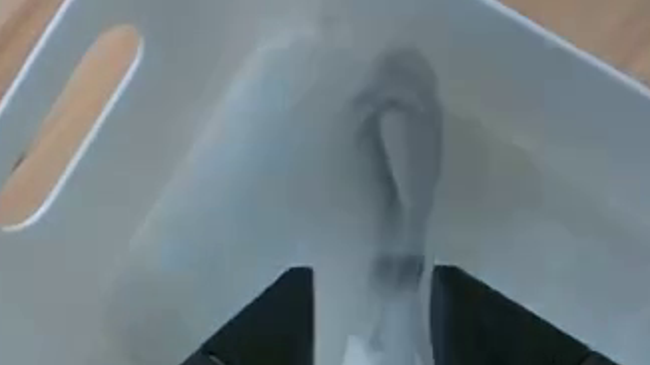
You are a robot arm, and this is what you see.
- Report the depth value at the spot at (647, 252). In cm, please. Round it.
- The camera is 18 centimetres from the spot at (647, 252).
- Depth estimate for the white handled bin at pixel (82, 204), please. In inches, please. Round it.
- It's 7 inches away.
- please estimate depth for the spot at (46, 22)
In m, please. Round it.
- 0.22 metres or so.
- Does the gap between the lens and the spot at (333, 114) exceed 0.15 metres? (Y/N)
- Y
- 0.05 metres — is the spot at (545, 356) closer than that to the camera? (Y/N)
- N
